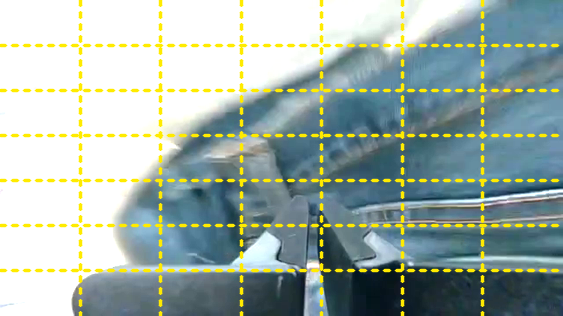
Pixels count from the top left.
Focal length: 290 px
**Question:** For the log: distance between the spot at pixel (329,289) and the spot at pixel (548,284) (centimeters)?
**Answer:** 5 centimetres.

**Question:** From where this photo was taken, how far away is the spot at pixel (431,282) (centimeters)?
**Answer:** 4 centimetres.

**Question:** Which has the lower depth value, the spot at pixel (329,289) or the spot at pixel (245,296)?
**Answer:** The spot at pixel (245,296).

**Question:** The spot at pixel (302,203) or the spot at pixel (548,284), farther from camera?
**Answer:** The spot at pixel (302,203).

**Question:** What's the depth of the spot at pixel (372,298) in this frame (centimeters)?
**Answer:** 5 centimetres.

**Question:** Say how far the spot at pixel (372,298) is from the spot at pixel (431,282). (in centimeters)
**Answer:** 2 centimetres.

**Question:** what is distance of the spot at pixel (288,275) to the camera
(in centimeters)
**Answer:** 4 centimetres.

